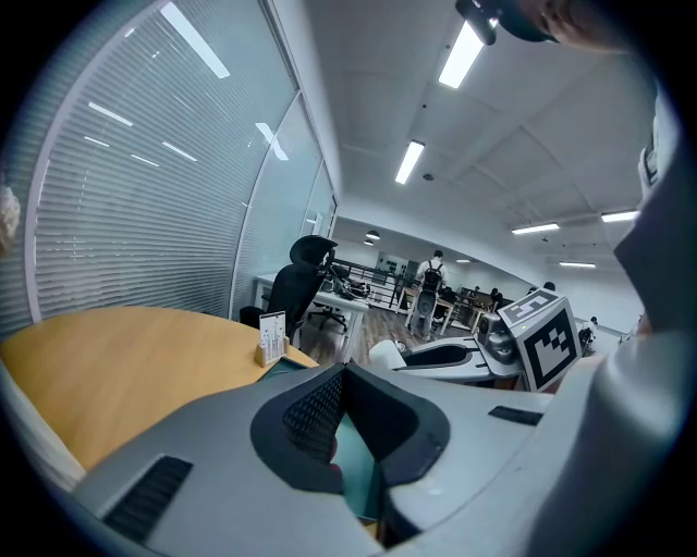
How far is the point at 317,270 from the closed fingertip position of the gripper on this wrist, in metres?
0.747

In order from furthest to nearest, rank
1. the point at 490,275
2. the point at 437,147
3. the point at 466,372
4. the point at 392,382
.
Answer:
the point at 490,275 > the point at 437,147 > the point at 466,372 > the point at 392,382

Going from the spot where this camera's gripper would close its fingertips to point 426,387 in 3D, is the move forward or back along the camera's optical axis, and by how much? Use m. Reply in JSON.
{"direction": "back", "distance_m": 0.045}

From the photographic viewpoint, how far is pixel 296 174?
155.8 cm

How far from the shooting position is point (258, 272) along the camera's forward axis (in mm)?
1403

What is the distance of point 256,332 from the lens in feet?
1.854

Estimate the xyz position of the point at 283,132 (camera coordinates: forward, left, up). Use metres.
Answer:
(1.048, 0.552, 1.228)

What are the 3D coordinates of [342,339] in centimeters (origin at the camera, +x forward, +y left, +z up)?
(231.1, 10.7, -89.7)

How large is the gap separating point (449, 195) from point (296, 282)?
189.34 inches

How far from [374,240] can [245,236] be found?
151.87 inches

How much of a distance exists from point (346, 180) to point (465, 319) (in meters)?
5.310

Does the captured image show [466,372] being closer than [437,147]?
Yes

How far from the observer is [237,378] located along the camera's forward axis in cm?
32.5

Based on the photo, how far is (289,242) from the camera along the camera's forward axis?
75.29 inches

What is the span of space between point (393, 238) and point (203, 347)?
4.673 meters

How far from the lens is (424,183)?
3.695 metres

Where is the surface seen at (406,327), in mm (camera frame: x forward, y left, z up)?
(3568, -1301, -1133)

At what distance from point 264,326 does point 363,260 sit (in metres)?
4.348

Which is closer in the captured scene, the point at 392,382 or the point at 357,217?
the point at 392,382

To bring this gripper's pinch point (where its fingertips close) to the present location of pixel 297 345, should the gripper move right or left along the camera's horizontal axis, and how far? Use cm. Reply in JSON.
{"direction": "left", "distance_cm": 33.4}

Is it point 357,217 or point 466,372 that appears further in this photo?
point 357,217

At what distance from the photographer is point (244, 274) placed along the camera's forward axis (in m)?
1.197

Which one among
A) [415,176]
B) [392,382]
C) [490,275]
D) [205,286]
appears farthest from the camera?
[490,275]

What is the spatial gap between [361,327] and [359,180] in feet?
12.057

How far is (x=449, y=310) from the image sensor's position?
3.569m

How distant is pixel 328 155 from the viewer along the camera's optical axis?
218.7 cm

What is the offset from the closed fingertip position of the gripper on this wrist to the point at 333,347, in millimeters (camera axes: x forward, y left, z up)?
(1932, 217, -847)
